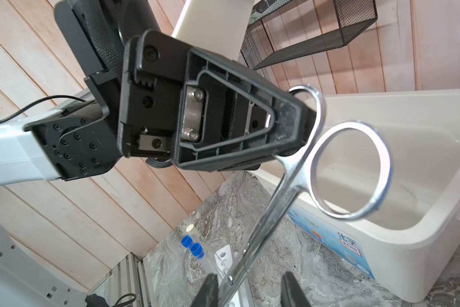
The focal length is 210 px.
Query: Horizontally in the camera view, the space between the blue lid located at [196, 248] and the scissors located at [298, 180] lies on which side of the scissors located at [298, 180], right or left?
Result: left
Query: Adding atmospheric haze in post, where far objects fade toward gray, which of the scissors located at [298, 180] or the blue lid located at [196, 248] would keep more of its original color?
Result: the scissors
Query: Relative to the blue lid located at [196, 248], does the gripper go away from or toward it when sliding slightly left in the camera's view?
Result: toward
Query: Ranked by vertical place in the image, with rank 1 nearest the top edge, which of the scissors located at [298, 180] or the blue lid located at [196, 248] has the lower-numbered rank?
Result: the scissors
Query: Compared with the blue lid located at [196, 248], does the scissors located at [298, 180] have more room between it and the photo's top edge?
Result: no
